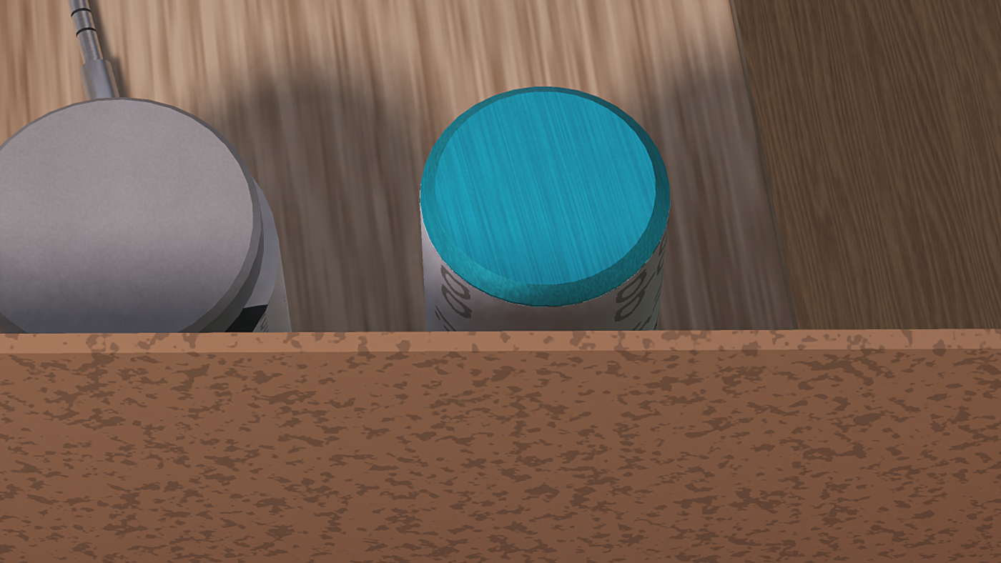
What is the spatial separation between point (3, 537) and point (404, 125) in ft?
0.78

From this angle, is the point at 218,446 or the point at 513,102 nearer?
the point at 218,446

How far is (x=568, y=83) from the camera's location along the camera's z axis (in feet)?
3.06

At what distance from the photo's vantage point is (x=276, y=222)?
0.91m

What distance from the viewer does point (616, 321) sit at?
0.79 metres

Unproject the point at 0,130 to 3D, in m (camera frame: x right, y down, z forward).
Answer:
(-0.156, -0.047, 0.924)

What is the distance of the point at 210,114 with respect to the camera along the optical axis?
3.040 ft

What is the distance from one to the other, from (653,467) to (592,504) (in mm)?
26

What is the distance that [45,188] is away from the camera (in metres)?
0.79

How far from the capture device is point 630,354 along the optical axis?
0.65 m

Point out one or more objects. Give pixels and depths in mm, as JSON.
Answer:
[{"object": "plug", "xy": [91, 54], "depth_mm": 927}]

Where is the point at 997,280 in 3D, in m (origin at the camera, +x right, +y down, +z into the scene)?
(0.284, -0.001, 1.689)

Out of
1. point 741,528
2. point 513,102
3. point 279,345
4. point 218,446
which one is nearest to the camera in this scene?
point 279,345

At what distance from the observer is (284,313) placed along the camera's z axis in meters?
0.82

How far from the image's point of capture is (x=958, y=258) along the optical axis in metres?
1.70

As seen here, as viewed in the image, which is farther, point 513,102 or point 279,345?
point 513,102

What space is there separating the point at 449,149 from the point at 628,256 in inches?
2.22

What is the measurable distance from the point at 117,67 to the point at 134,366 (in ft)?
0.98
